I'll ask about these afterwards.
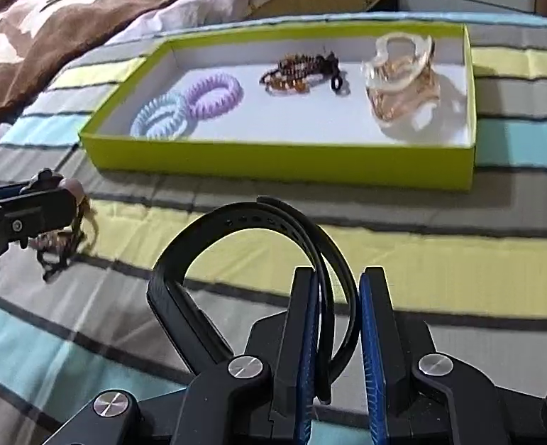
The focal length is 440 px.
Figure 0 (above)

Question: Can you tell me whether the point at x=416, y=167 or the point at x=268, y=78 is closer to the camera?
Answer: the point at x=416, y=167

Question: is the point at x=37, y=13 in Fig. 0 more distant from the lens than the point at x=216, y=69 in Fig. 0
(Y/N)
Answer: Y

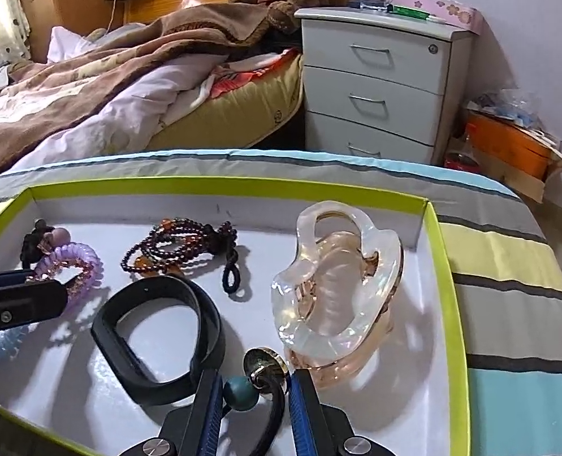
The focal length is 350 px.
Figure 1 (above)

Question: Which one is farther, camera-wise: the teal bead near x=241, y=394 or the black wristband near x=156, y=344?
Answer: the black wristband

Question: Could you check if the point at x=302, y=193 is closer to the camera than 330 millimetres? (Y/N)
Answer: Y

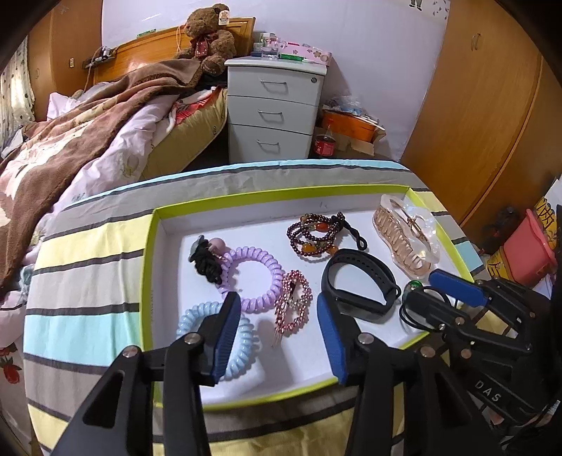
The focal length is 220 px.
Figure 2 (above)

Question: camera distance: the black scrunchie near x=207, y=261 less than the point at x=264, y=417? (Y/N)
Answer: N

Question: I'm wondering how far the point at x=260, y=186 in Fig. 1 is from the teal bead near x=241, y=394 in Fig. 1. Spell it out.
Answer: one hundred sixteen millimetres

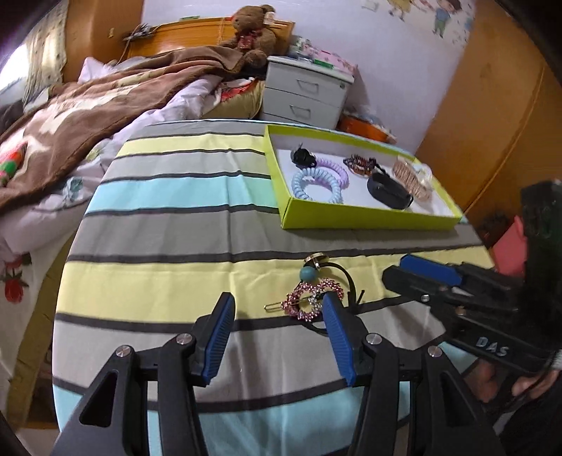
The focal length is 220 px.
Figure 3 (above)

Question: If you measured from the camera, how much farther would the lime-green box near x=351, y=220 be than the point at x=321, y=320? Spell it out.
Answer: forty-six millimetres

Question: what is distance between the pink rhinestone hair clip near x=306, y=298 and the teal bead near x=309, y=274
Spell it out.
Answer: eighteen millimetres

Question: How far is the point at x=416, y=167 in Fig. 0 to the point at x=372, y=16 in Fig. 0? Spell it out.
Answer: two hundred forty-three millimetres

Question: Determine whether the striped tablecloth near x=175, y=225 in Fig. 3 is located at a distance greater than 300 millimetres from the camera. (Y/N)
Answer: N

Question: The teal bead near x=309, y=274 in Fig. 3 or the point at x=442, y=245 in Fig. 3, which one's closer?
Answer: the teal bead near x=309, y=274 in Fig. 3

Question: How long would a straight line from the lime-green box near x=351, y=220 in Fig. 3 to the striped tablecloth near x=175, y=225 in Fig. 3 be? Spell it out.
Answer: one hundred fifty-four millimetres

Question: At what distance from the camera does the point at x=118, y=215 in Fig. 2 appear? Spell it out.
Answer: one hundred eighty-nine millimetres

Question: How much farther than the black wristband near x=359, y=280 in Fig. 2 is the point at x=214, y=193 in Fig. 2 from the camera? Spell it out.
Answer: forty-seven millimetres

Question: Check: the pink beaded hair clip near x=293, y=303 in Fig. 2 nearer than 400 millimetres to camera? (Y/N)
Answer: Y

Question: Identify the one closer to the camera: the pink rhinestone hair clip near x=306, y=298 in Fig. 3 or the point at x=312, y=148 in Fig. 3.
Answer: the pink rhinestone hair clip near x=306, y=298 in Fig. 3

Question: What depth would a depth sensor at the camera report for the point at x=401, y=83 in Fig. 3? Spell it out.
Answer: nine hundred eighteen millimetres

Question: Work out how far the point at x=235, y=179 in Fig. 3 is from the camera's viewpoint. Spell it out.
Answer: two hundred twelve millimetres

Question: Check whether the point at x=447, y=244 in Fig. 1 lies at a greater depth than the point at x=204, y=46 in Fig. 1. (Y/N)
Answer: N

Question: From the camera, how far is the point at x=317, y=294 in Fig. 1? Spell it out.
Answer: one hundred twenty-two millimetres

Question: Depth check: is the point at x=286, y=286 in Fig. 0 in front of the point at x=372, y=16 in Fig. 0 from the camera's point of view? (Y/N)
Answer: Y

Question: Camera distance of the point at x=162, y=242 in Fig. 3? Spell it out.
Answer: one hundred fifty-two millimetres

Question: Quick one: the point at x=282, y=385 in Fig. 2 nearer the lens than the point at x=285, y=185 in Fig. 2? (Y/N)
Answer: Y

